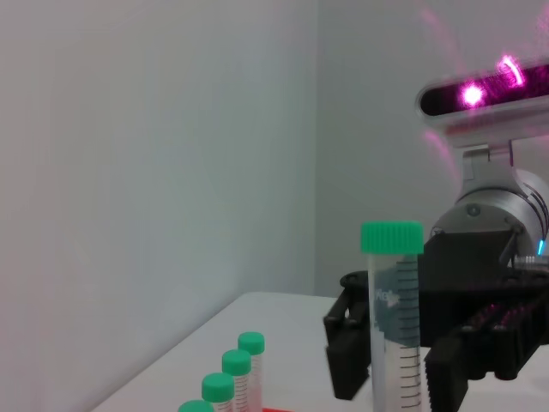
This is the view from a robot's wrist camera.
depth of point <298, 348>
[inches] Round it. 25 in
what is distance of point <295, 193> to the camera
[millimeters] 1044 mm
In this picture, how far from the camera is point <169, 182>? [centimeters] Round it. 62 cm
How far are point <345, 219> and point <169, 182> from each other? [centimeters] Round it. 62 cm
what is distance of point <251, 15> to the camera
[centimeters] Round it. 82 cm
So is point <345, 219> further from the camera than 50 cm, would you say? yes
